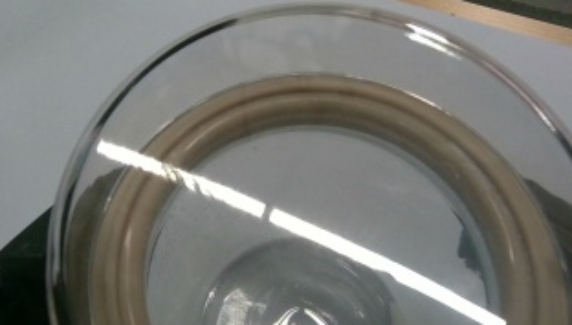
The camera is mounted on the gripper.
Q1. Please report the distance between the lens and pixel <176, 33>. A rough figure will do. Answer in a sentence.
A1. The distance from the camera to pixel <176, 33> comes out to 24cm.

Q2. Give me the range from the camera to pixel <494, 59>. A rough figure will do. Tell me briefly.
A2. Pixel <494, 59> lies at roughly 22cm from the camera.

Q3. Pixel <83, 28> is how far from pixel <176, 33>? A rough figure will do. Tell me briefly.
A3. Between pixel <176, 33> and pixel <83, 28>, the distance is 6cm.

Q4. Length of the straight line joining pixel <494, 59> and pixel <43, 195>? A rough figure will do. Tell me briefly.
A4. Pixel <43, 195> lies at a distance from pixel <494, 59> of about 24cm.

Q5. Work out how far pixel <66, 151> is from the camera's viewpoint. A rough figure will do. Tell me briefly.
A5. The range from the camera to pixel <66, 151> is 19cm.

